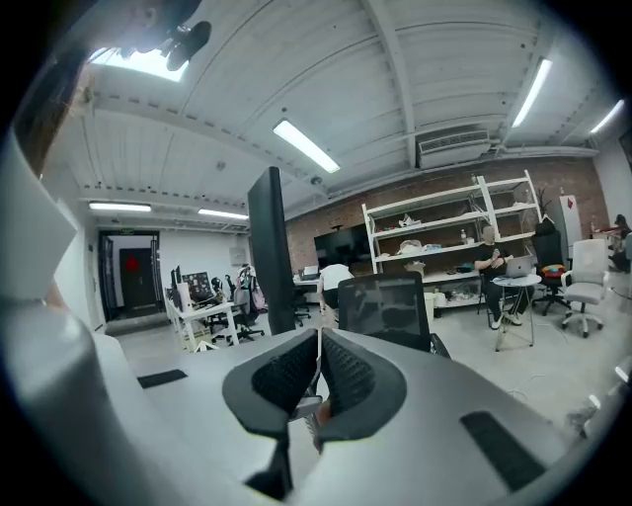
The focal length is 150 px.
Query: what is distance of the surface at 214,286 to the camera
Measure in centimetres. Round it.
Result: 301 centimetres
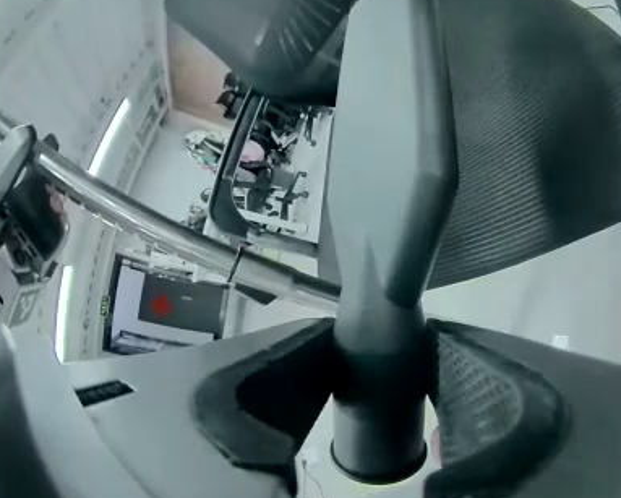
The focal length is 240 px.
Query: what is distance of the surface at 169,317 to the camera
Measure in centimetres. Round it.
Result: 588 centimetres
